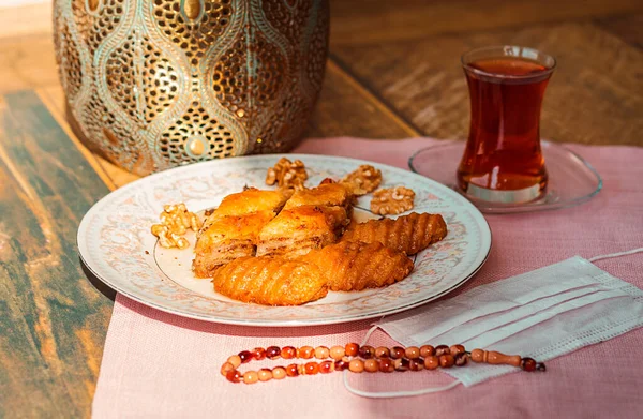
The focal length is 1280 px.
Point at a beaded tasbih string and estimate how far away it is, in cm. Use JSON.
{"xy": [365, 359], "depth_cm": 68.9}
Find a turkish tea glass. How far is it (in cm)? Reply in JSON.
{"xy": [505, 124], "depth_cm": 84.2}
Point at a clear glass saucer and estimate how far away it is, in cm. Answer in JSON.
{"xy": [558, 168], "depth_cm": 92.2}
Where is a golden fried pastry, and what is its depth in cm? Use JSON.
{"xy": [270, 281], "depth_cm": 71.5}
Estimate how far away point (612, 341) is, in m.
0.70
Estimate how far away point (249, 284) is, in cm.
71.7
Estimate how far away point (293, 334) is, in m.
0.71
